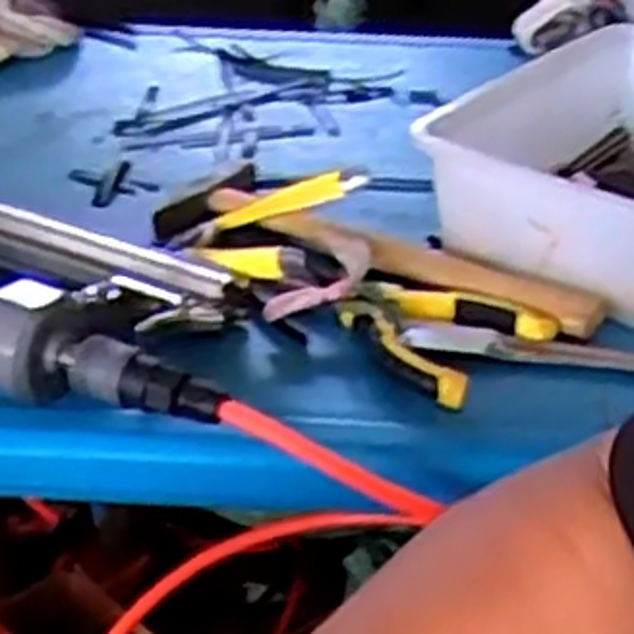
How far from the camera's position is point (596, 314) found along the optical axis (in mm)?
635

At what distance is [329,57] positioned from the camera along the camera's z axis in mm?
1013

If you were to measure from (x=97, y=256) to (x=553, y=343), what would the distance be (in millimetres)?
248

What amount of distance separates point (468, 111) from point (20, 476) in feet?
1.117

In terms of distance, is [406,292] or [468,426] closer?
[468,426]

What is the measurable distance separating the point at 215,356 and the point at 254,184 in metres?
0.204

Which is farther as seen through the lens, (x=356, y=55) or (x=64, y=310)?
(x=356, y=55)

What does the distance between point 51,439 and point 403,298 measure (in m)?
0.198

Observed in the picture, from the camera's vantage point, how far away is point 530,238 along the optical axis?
65.8cm

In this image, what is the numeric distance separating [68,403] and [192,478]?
0.070 metres

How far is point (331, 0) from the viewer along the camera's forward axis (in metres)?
1.272

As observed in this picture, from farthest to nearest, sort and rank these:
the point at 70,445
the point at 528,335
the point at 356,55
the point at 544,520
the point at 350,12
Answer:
1. the point at 350,12
2. the point at 356,55
3. the point at 528,335
4. the point at 70,445
5. the point at 544,520

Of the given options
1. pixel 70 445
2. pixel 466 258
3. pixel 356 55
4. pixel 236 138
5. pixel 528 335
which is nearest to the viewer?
pixel 70 445

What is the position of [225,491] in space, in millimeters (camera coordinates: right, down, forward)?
(-43, 82, 567)

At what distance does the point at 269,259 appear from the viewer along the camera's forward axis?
63.1 cm

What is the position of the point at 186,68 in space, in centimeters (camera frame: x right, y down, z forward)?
(-10.6, -20.3, 100.5)

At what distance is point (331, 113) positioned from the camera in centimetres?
91.7

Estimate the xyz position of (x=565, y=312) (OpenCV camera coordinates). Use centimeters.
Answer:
(13.0, -0.2, 63.1)

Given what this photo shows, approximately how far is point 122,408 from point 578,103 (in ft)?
1.341

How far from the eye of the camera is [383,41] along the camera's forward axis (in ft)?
3.432

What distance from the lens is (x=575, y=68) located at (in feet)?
2.614

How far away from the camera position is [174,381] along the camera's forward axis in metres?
0.545

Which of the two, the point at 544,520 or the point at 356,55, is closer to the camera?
the point at 544,520
